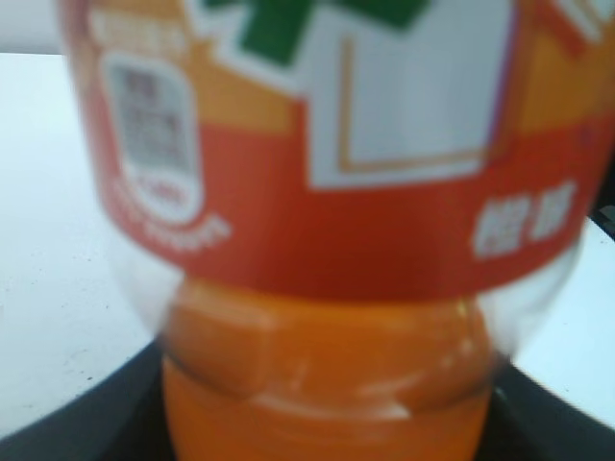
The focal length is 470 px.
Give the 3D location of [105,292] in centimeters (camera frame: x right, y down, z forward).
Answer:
(-7.9, 3.0, 18.7)

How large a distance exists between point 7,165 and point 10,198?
0.04 metres

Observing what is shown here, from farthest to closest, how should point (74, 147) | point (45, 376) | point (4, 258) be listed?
point (74, 147) → point (4, 258) → point (45, 376)

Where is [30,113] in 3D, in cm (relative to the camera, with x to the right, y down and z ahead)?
(-19.2, -7.0, 33.1)

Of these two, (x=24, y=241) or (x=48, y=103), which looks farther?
(x=48, y=103)

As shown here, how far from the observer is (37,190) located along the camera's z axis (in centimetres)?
24.8

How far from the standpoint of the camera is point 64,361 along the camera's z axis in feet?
0.52

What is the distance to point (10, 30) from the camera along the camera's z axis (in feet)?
1.17

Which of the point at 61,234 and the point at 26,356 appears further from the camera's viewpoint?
the point at 61,234

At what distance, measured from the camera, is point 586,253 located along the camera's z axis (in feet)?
0.75

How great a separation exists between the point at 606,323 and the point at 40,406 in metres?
0.20

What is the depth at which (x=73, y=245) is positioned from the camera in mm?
211

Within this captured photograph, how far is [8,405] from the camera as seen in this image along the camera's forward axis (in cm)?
14.3

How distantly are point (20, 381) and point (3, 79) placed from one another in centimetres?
31.8

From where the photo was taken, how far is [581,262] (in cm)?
22.0

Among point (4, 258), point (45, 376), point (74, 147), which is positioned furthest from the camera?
point (74, 147)

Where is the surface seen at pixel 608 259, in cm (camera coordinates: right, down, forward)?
(14.1, 2.1, 22.4)

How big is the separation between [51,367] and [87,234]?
3.00 inches

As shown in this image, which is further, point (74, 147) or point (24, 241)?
point (74, 147)

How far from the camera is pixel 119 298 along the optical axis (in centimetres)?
18.5

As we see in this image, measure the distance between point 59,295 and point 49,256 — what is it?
2.7 centimetres

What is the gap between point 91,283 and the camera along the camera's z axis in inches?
7.48

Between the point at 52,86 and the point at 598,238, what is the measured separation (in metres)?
0.39
